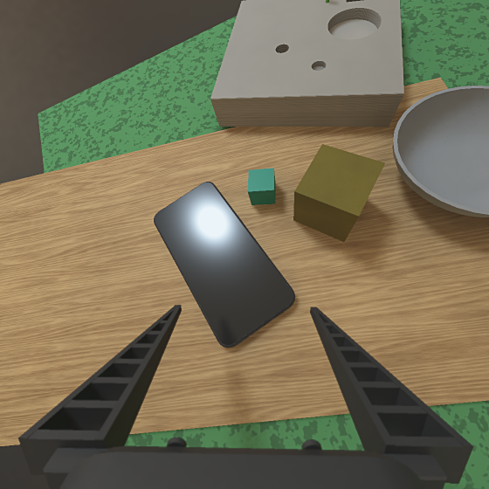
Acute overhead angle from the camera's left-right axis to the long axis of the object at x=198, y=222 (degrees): 57
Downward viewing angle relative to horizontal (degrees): 67
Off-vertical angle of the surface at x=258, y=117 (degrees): 0
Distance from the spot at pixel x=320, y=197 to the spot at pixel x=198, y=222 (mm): 114
